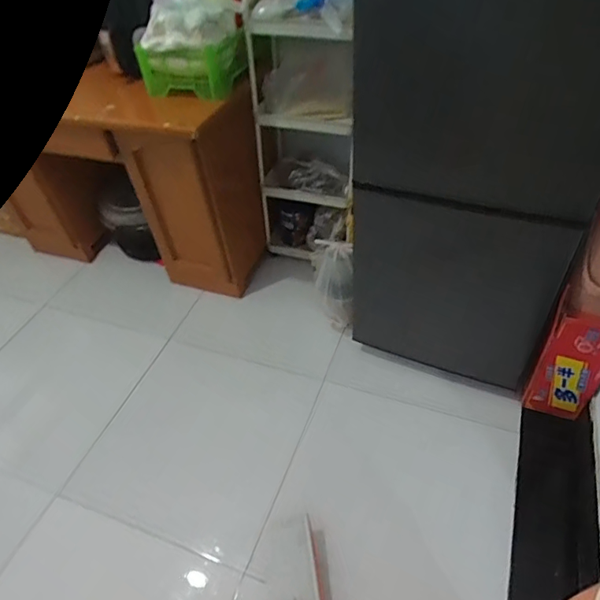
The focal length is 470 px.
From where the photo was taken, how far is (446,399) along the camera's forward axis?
145.9cm

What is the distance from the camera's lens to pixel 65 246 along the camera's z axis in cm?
204.6

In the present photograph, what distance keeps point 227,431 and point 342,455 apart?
40.5cm

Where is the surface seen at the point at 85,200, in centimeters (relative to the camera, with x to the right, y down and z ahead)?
(-86.0, -39.9, 188.2)

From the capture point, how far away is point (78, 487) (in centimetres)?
141.3

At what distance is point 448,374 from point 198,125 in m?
1.157

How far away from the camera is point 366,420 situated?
1.506 m

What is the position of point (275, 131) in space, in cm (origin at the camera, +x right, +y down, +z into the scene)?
(-9.7, -65.5, 183.0)

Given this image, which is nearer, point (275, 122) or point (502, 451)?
point (502, 451)

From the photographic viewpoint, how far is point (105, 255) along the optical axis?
205.9cm

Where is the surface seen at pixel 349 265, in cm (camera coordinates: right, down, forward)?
(16.4, -11.4, 156.0)

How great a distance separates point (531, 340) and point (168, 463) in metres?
1.177

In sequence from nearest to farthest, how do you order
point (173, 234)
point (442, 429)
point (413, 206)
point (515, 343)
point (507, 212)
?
point (507, 212) < point (413, 206) < point (515, 343) < point (442, 429) < point (173, 234)

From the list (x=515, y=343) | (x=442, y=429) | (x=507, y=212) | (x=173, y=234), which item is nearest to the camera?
(x=507, y=212)

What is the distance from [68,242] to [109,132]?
2.363 feet

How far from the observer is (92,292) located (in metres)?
1.972

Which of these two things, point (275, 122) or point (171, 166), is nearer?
point (171, 166)

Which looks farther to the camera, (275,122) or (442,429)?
(275,122)

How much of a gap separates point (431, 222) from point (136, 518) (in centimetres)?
121.8

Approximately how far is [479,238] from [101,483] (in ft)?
4.280

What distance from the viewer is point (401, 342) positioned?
1495 mm

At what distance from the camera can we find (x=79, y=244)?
6.628 ft

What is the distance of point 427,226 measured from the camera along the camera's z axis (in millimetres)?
1162
